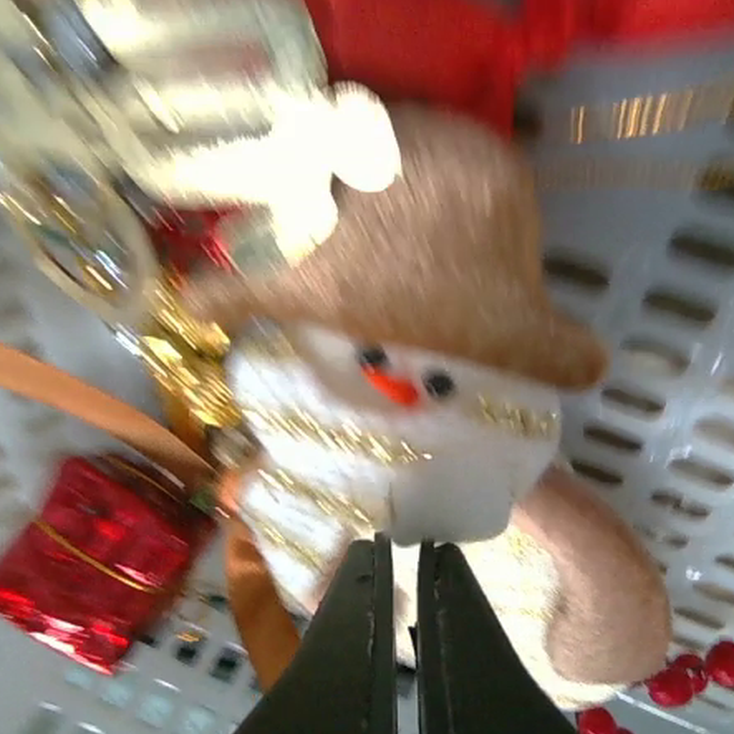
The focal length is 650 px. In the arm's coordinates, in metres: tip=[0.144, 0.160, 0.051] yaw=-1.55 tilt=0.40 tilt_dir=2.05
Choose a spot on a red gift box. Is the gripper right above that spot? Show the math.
Red gift box: pixel (88, 557)
Where the gripper would land: (445, 558)
Gap right in the image ≈ -0.075 m
Gap up in the image ≈ -0.026 m
Image right, in the arm's axes = (cos(yaw), sin(yaw)) = (cos(-1.55), sin(-1.55)) = (0.021, -1.000)
Image up, in the arm's axes = (-sin(yaw), cos(yaw)) = (1.000, 0.021)
Move = gap right × image right + gap up × image up = -0.075 × (0.021, -1.000) + (-0.026) × (1.000, 0.021) = (-0.028, 0.074) m
Target = tip + move = (0.144, 0.160) + (-0.028, 0.074) = (0.116, 0.234) m
Length of the move = √((-0.028)² + 0.074²) = 0.079 m
Lined up (within 0.02 m)? 0.079 ≥ 0.02, so no
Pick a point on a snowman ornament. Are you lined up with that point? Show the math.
Snowman ornament: pixel (396, 434)
Where the gripper would land: (445, 558)
Gap right in the image ≈ -0.011 m
Gap up in the image ≈ 0.014 m
Image right, in the arm's axes = (cos(yaw), sin(yaw)) = (cos(-1.55), sin(-1.55)) = (0.021, -1.000)
Image up, in the arm's axes = (-sin(yaw), cos(yaw)) = (1.000, 0.021)
Move = gap right × image right + gap up × image up = -0.011 × (0.021, -1.000) + 0.014 × (1.000, 0.021) = (0.014, 0.011) m
Target = tip + move = (0.144, 0.160) + (0.014, 0.011) = (0.158, 0.171) m
Length of the move = √(0.014² + 0.011²) = 0.018 m
Lined up (within 0.02 m)? 0.018 < 0.02, so yes
